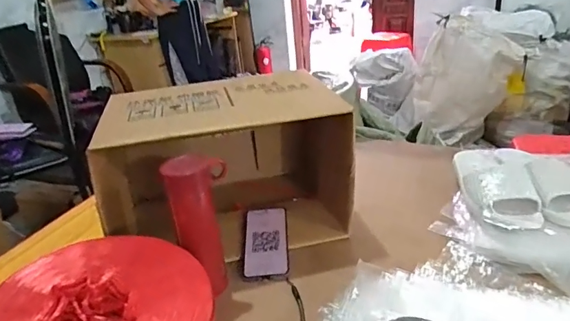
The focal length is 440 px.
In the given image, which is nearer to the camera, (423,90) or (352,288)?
(352,288)

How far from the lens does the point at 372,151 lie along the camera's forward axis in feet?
4.046

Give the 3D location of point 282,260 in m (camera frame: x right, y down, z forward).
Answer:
(-0.004, 0.171, 0.745)

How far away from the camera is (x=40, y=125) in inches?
93.88

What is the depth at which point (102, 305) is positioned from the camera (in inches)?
21.64

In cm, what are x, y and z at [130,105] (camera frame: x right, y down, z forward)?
(-28.6, -10.1, 80.9)

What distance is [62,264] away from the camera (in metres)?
0.582

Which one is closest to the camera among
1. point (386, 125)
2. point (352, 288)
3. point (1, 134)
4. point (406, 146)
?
point (352, 288)

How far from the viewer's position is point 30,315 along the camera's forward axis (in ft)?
1.692

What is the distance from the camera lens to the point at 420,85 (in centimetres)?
275.8

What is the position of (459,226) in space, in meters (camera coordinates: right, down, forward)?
(0.322, 0.121, 0.808)

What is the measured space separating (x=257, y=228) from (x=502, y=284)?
412mm

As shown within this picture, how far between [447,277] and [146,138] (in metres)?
0.516

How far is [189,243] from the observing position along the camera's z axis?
66.5 centimetres

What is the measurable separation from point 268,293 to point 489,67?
7.520 ft

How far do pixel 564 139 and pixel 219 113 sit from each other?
146.6 cm

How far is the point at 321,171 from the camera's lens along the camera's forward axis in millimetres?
856

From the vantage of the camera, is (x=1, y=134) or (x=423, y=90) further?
(x=423, y=90)

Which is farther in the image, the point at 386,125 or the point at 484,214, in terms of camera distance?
the point at 386,125

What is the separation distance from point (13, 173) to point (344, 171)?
5.917 feet

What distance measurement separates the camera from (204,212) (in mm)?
667

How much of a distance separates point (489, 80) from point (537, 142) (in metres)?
1.033

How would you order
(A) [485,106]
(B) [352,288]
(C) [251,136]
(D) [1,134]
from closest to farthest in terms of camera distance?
1. (B) [352,288]
2. (C) [251,136]
3. (D) [1,134]
4. (A) [485,106]
